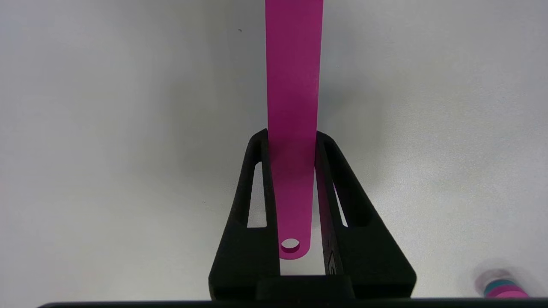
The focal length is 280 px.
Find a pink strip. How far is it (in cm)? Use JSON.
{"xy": [293, 15], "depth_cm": 9.3}
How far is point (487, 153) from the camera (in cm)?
13.0
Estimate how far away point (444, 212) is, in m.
0.14
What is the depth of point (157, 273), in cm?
17.4
